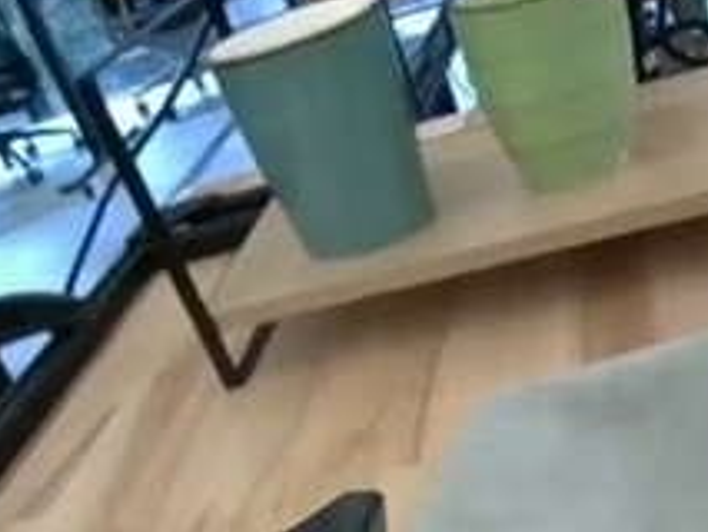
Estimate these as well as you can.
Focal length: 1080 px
> Judging from the image, how far is the surface at column 387, row 467 from the green mug at column 553, row 68?
[1] 42cm
[2] 83cm
[3] 21cm
[3] 21cm
> what is distance of the green mug at column 553, row 68 to the camera
[1] 15cm
[2] 29cm
[3] 54cm
[4] 101cm
[3] 54cm
> The folded grey-blue cloth at column 646, row 520 is how far from the camera?
[1] 36cm
[2] 73cm
[3] 148cm
[4] 300cm
[1] 36cm
